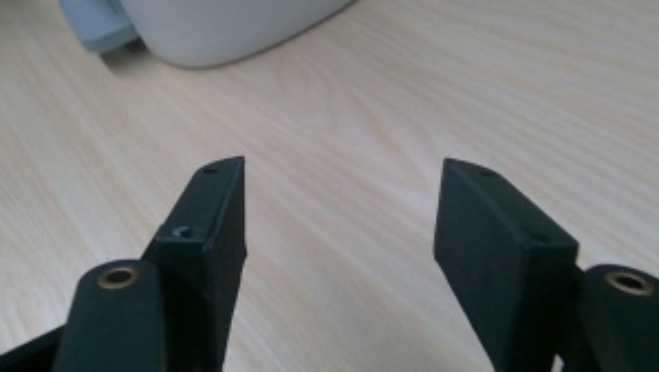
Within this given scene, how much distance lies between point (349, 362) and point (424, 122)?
0.401 feet

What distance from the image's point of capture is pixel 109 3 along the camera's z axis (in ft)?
0.919

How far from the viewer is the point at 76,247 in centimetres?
22.0

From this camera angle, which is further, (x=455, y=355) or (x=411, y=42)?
(x=411, y=42)

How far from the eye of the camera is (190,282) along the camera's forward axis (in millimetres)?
72

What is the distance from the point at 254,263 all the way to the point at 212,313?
136 millimetres

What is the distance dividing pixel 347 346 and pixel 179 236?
0.130 meters

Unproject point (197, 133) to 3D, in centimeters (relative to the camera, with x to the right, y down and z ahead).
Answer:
(-7.2, -2.9, 25.3)

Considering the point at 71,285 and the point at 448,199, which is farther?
the point at 71,285

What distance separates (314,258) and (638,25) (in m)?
0.221

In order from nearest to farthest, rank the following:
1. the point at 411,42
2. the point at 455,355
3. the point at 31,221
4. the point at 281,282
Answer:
the point at 455,355 < the point at 281,282 < the point at 31,221 < the point at 411,42

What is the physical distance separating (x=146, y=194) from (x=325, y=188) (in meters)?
0.089

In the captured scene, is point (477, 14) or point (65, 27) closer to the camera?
point (477, 14)

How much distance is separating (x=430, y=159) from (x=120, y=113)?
17.5 centimetres

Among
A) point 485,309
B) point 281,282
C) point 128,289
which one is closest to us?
point 128,289

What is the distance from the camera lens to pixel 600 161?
0.730ft

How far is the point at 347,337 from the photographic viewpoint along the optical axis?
0.188 metres

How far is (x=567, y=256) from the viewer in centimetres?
7.2

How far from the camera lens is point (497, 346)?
0.263ft

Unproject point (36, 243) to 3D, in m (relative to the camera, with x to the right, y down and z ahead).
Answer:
(-0.142, 0.028, 0.222)

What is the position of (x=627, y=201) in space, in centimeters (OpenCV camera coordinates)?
(12.5, 0.6, 21.1)

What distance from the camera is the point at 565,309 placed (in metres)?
0.075

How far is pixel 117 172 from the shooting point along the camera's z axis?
243mm
